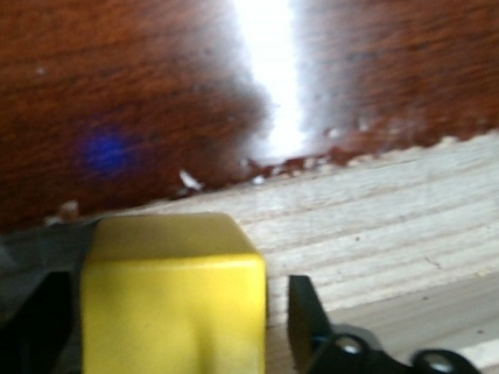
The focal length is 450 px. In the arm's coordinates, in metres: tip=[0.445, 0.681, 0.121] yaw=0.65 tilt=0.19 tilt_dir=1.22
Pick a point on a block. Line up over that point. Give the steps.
Block: pixel (175, 284)
Where the gripper would land: (183, 292)
Offset right in the image ~ -0.007 m
Offset up in the image ~ 0.023 m
Image right, in the arm's axes = (cos(yaw), sin(yaw)) = (cos(0.65), sin(0.65)) = (0.796, 0.605)
Image up, in the arm's axes = (-sin(yaw), cos(yaw)) = (-0.605, 0.796)
Move = offset right * image right + offset up * image up = -0.007 * (0.796, 0.605) + 0.023 * (-0.605, 0.796) = (-0.019, 0.014) m
Goal = tip + move = (0.445, 0.681) + (-0.019, 0.014) = (0.426, 0.695) m
Distance to move = sqrt((-0.019)**2 + 0.014**2) = 0.024 m
Lined up before the move (within 0.02 m)? 0.024 >= 0.02, so no
